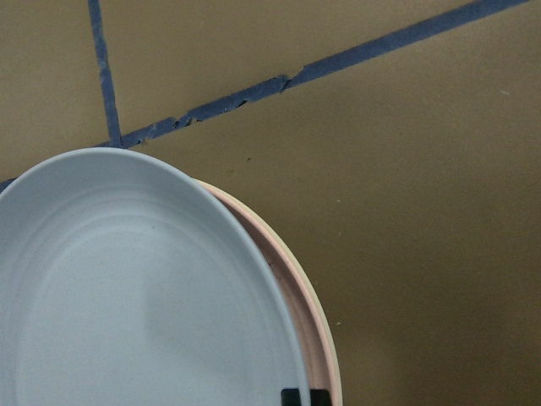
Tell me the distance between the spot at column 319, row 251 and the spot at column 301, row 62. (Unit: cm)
11.1
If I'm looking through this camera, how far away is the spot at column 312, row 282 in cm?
21.9
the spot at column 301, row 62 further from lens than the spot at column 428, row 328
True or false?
True.
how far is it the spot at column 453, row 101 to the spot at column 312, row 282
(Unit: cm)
12.1
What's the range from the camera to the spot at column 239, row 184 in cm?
23.8
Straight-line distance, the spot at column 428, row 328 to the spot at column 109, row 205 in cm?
17.3
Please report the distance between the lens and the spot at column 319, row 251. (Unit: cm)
21.9
